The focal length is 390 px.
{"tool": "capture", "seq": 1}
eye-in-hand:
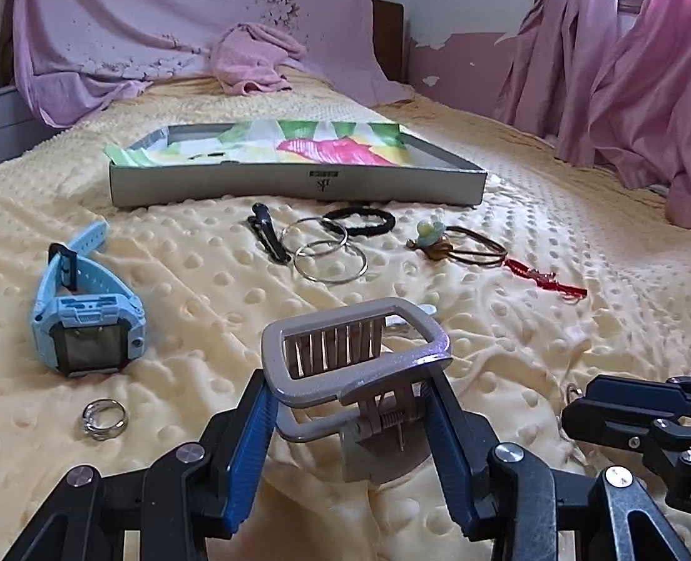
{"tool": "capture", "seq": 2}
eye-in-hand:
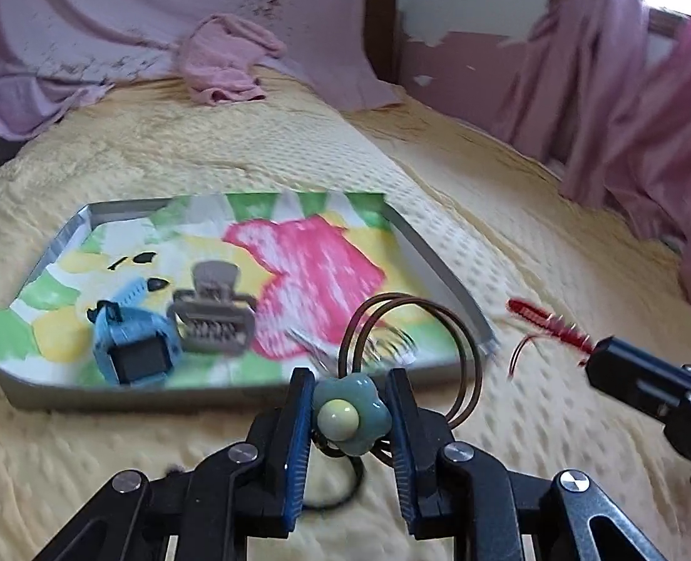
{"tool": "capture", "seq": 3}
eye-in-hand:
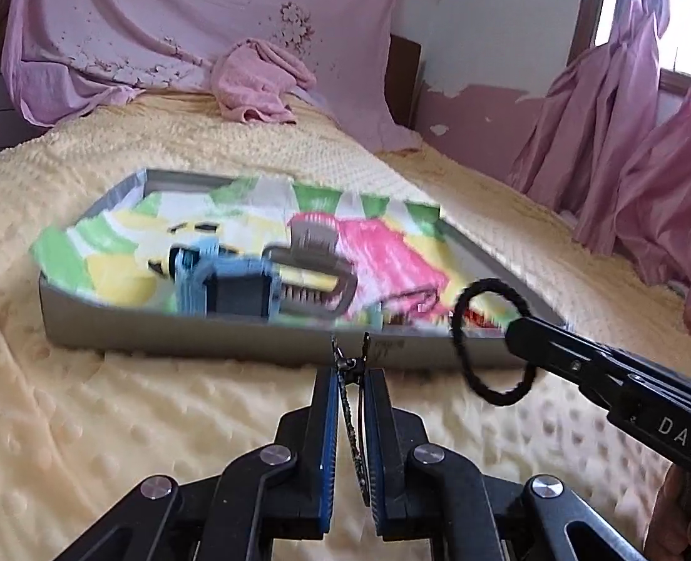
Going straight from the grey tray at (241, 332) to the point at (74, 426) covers 8.9 cm.
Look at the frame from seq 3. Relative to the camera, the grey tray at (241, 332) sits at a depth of 17.6 cm.
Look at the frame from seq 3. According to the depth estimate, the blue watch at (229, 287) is 19.2 cm from the camera.
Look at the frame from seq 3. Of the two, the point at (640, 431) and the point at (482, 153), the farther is the point at (482, 153).
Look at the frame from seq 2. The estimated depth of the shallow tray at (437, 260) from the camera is 35.2 cm.
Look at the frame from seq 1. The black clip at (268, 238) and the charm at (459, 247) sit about 13.3 cm from each other.
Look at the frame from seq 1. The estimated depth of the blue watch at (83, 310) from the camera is 13.6 cm.
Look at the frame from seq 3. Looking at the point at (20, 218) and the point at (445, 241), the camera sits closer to the point at (20, 218).
